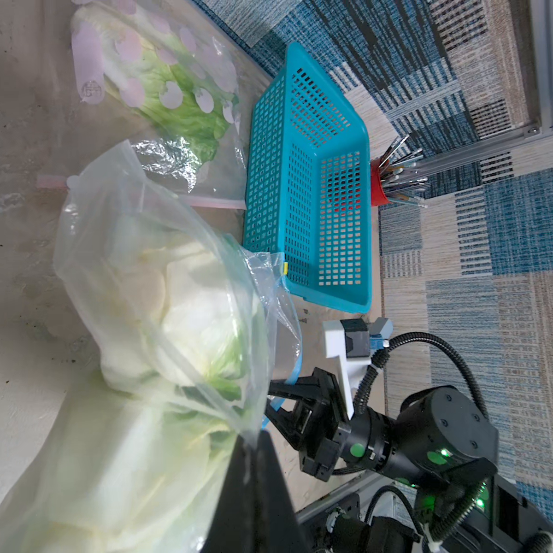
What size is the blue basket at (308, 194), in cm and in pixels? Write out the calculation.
Real size ≈ 35.2 cm
Edges: (307, 54), (307, 300)
Apparent size = 300 - 54 = 246 px
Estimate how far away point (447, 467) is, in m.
0.286
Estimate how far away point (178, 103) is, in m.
0.325
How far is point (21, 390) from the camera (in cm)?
26.6
